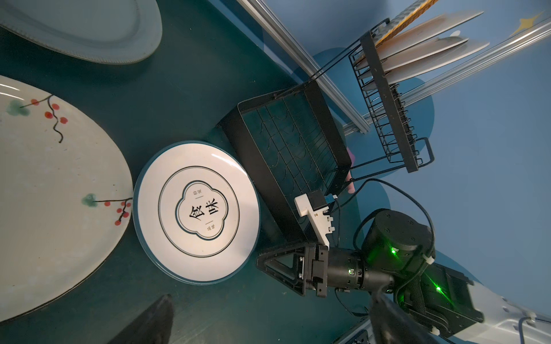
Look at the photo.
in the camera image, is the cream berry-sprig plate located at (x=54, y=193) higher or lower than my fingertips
higher
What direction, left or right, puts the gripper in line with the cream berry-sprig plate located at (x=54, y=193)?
left
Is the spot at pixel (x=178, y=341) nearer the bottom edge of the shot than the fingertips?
yes
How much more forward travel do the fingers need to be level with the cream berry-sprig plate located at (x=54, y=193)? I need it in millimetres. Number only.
108
